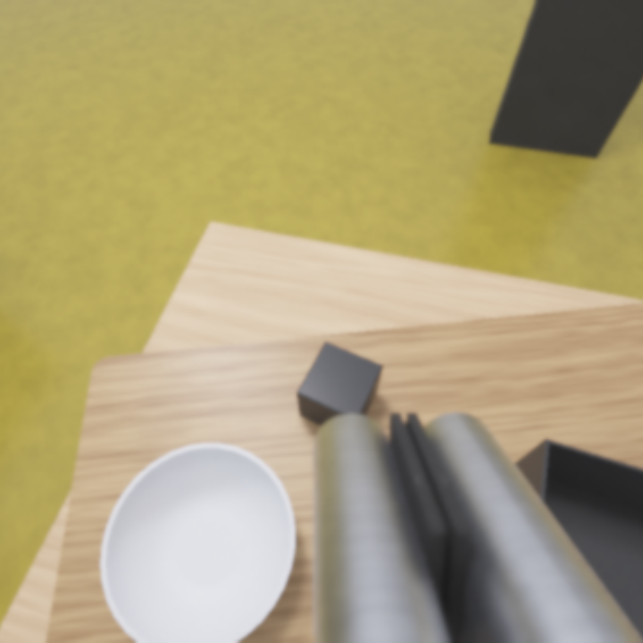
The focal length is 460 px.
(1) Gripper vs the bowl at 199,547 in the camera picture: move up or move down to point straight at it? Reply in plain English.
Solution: The answer is down.
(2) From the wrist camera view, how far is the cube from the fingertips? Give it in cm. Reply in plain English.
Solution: The fingertips are 29.2 centimeters from the cube.
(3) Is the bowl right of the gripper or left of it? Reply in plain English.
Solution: Left.
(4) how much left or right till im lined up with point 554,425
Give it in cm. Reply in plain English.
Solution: 19.9 centimeters right, roughly.
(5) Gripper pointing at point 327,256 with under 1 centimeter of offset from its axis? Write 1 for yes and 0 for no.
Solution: 0
